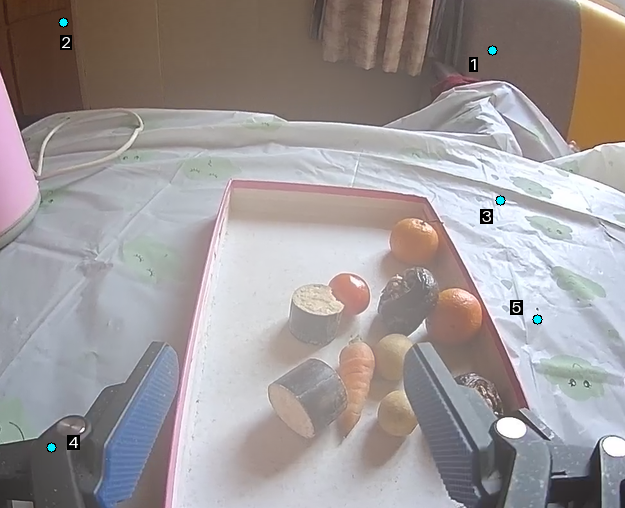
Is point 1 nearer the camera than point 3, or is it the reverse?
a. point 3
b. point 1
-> a. point 3
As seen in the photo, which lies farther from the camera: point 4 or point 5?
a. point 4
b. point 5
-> b. point 5
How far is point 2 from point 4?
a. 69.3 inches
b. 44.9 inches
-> a. 69.3 inches
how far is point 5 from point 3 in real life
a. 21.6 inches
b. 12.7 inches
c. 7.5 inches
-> c. 7.5 inches
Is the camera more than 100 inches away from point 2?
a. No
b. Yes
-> a. No
